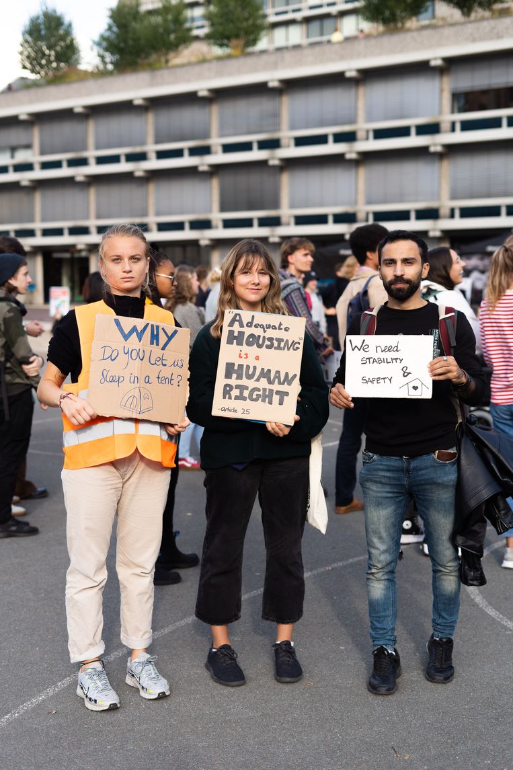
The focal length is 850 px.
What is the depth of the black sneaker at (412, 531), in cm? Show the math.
Edges: (412, 517), (412, 544)
Physical size parallel to the image plane ≈ 21.1 cm
Size in pixels = 544 - 517 = 27 px
Distance = focal length · physical size / size in pixels = 850 · 21.1 / 27 = 664.3 cm
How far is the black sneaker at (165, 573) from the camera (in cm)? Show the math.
Edges: (153, 578), (181, 578)
Physical size parallel to the image plane ≈ 19.0 cm
Size in pixels = 181 - 153 = 28 px
Distance = focal length · physical size / size in pixels = 850 · 19.0 / 28 = 576.8 cm
